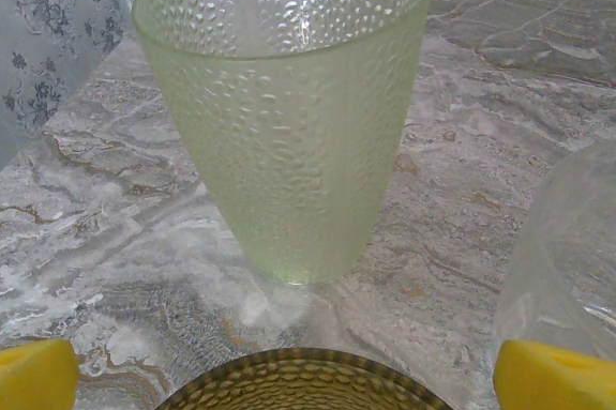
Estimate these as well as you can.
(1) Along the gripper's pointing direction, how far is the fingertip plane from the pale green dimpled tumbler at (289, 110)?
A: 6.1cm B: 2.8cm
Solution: B
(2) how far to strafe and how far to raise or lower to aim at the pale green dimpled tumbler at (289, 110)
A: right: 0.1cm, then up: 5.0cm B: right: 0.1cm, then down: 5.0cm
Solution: A
